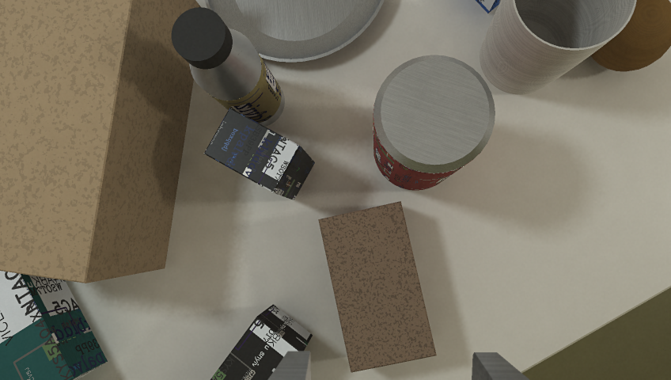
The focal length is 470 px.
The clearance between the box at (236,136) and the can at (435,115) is 5 cm.
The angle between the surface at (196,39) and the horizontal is 0 deg.
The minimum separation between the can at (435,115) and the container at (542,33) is 4 cm.
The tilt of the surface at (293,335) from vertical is 0 deg.
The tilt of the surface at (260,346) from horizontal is 0 deg.
